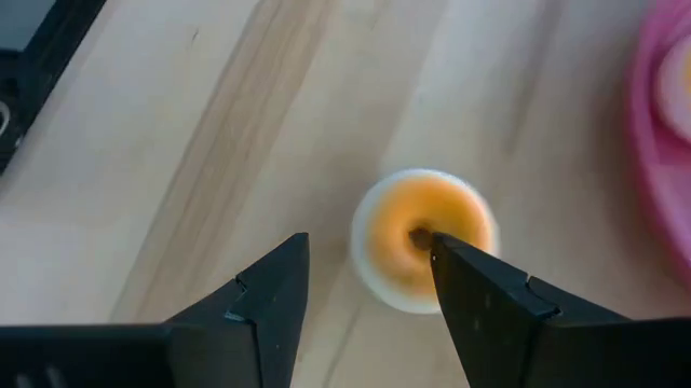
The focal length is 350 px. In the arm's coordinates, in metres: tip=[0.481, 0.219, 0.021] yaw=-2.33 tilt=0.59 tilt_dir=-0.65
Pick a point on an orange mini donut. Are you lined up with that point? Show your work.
Orange mini donut: pixel (422, 245)
Where the gripper would land: (375, 252)
Error right in the image ≈ 0.016 m
Error up in the image ≈ 0.003 m
Image right, in the arm's axes = (cos(yaw), sin(yaw)) = (cos(-2.33), sin(-2.33)) = (-0.688, -0.725)
Image up, in the arm's axes = (-sin(yaw), cos(yaw)) = (0.725, -0.688)
Move = error right × image right + error up × image up = 0.016 × (-0.688, -0.725) + 0.003 × (0.725, -0.688) = (-0.009, -0.014) m
Target = tip + move = (0.481, 0.219) + (-0.009, -0.014) = (0.472, 0.205) m
Length of the move = √((-0.009)² + (-0.014)²) = 0.017 m
Lined up (within 0.02 m)? 0.017 < 0.02, so yes
